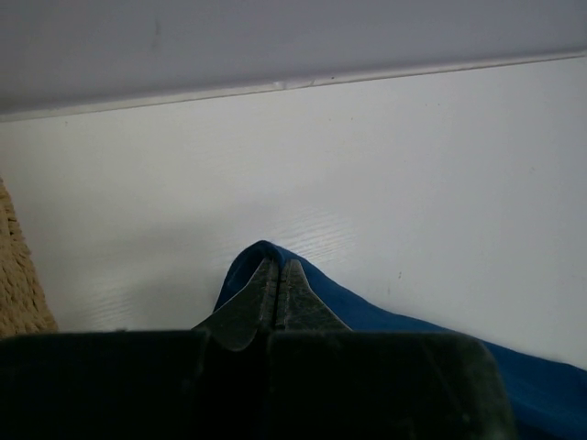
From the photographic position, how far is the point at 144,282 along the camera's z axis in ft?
0.826

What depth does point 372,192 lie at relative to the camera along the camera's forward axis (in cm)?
33.5

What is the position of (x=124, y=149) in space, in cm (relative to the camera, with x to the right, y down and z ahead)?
(-12.6, -5.5, 26.1)

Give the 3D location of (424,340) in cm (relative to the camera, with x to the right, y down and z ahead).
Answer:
(1.2, 1.1, 3.4)

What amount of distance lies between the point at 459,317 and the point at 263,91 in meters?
0.282

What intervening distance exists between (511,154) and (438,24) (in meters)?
0.197

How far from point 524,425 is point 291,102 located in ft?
1.226

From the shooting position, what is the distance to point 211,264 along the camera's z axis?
27.1cm

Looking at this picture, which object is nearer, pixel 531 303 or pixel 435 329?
pixel 435 329

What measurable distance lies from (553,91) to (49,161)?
22.44 inches

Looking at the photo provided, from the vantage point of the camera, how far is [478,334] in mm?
355

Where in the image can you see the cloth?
[266,252]

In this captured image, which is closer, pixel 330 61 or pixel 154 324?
pixel 154 324

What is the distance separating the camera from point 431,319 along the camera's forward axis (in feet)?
1.105

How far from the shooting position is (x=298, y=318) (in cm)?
8.3

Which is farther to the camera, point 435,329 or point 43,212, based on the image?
point 435,329

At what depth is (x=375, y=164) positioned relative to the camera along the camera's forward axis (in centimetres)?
34.2

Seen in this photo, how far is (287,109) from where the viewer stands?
1.035 feet
